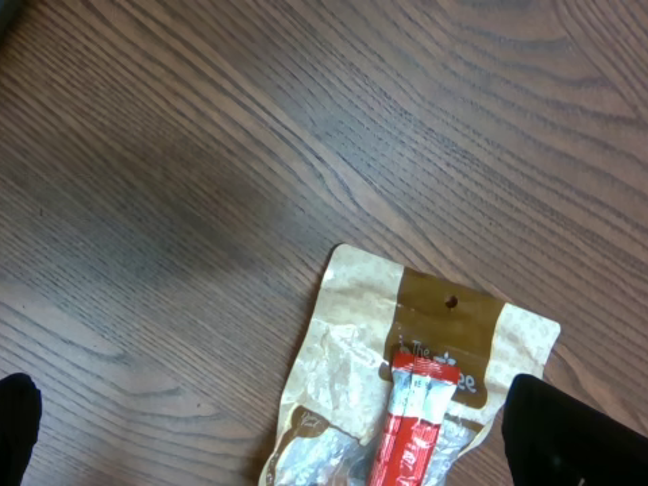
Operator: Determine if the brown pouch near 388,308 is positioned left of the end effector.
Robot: no
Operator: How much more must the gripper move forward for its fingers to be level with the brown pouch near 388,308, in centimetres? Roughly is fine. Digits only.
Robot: 14
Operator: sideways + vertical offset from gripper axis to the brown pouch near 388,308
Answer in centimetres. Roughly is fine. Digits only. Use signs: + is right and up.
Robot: (7, -7)
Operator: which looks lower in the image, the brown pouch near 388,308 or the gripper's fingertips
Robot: the gripper's fingertips
